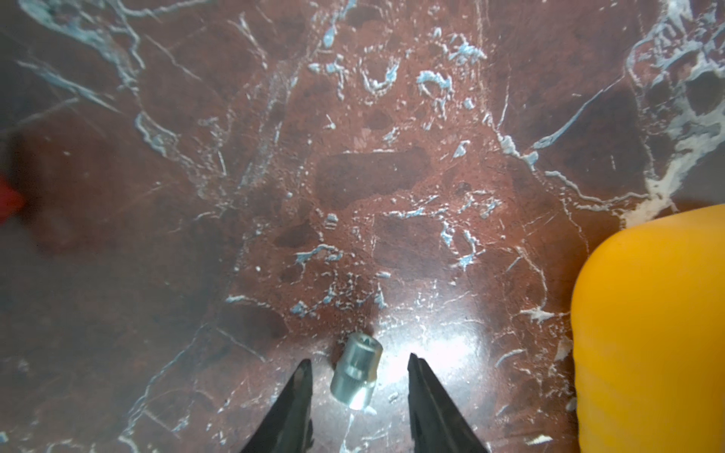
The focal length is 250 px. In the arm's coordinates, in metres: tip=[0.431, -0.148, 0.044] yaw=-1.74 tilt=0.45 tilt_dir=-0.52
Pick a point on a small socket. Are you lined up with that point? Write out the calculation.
Small socket: at (357, 371)
Where the gripper would land: (357, 353)
Error right in the image ≈ -0.001 m
Error up in the image ≈ -0.006 m
Image right, in the arm's axes = (cos(yaw), sin(yaw)) = (cos(-1.74), sin(-1.74)) = (-0.168, -0.986)
Image up, in the arm's axes = (-sin(yaw), cos(yaw)) = (0.986, -0.168)
Move = error right × image right + error up × image up = -0.001 × (-0.168, -0.986) + (-0.006) × (0.986, -0.168) = (-0.006, 0.002) m
New position = tip + move = (0.431, -0.148) + (-0.006, 0.002) = (0.425, -0.146) m
Distance to move = √((-0.006)² + 0.002²) = 0.006 m
Lined up (within 0.02 m)? 0.006 < 0.02, so yes
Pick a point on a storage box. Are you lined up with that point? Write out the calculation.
Storage box: at (648, 314)
Where the gripper would land: (357, 353)
Error right in the image ≈ 0.101 m
Error up in the image ≈ 0.020 m
Image right, in the arm's axes = (cos(yaw), sin(yaw)) = (cos(-1.74), sin(-1.74)) = (-0.168, -0.986)
Image up, in the arm's axes = (-sin(yaw), cos(yaw)) = (0.986, -0.168)
Move = error right × image right + error up × image up = 0.101 × (-0.168, -0.986) + 0.020 × (0.986, -0.168) = (0.003, -0.103) m
New position = tip + move = (0.431, -0.148) + (0.003, -0.103) = (0.434, -0.251) m
Distance to move = √(0.003² + (-0.103)²) = 0.103 m
Lined up (within 0.02 m)? 0.103 ≥ 0.02, so no
